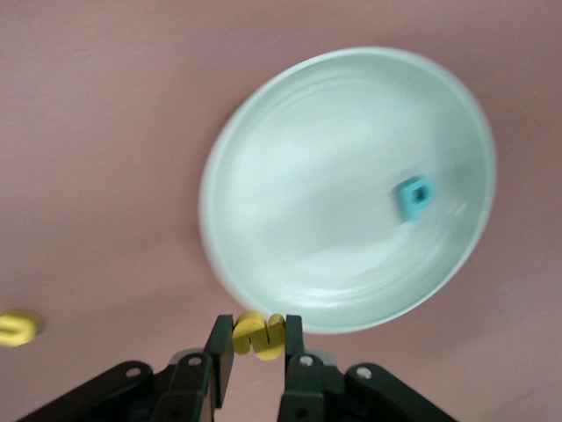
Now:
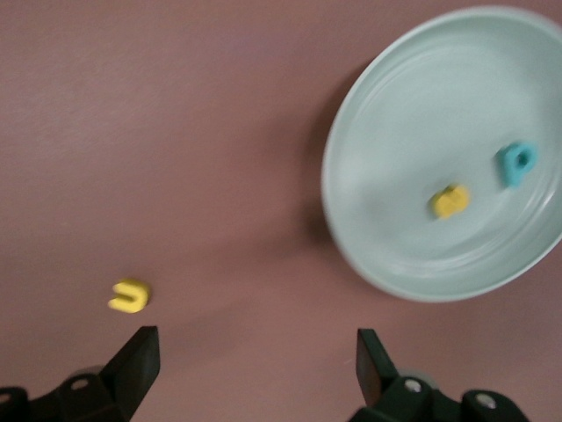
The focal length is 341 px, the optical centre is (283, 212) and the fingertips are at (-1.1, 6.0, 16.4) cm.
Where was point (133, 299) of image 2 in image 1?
[17, 331]
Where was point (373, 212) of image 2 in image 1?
[265, 240]
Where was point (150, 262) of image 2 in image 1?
[36, 293]
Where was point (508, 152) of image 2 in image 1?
[406, 187]
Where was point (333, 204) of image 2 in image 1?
[215, 228]
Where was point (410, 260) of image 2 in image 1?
[311, 290]
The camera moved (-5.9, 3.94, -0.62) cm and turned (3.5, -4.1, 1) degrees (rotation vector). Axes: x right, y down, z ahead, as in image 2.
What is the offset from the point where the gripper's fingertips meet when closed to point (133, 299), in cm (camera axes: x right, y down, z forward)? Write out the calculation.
In image 1: (17, 331)
Lens distortion: small
Corrected for the turn = (17, 331) rotated by (-3.5, 4.1, -1) degrees = (51, 352)
Parallax in x = 51 - 133 = -82 px
Pixels from centre = 51 - 283 = -232 px
Depth = (focal length × move right - pixels from centre × move ahead) / parallax = (341 × (-5.9) - (-232) × (-0.62)) / (-82) = (-2011.9 - 143.84) / (-82) = -2155.74 / (-82) = 26.3 cm
Right of the camera = (x - centre x) × depth / focal length = (133 - 283) × 26.3 / 341 = -11.6 cm
Down from the camera = (y - centre y) × depth / focal length = (299 - 212) × 26.3 / 341 = 6.7 cm
From the fingertips = (right, down, depth) - fingertips = (-11.6, 6.7, 26.3) - (-1.1, 6.0, 16.4) = (-10.5, 0.7, 9.9) cm
Would the fingertips close on that exact spot? no
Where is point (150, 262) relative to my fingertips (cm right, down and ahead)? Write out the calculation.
In image 1: (36, 293)
Lens distortion: small
Corrected for the turn = (36, 293) rotated by (-3.5, 4.1, -1) degrees = (69, 315)
Parallax in x = 69 - 150 = -81 px
Pixels from centre = 69 - 283 = -214 px
Depth = (focal length × move right - pixels from centre × move ahead) / parallax = (341 × (-5.9) - (-214) × (-0.62)) / (-81) = (-2011.9 - 132.68) / (-81) = -2144.58 / (-81) = 26.5 cm
Right of the camera = (x - centre x) × depth / focal length = (150 - 283) × 26.5 / 341 = -10.3 cm
Down from the camera = (y - centre y) × depth / focal length = (262 - 212) × 26.5 / 341 = 3.9 cm
From the fingertips = (right, down, depth) - fingertips = (-10.3, 3.9, 26.5) - (-1.1, 6.0, 16.4) = (-9.2, -2.1, 10.1) cm
Would the fingertips close on that exact spot? no
